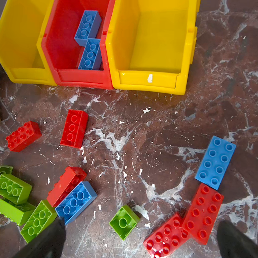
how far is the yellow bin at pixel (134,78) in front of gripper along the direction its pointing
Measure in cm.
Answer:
19.8 cm
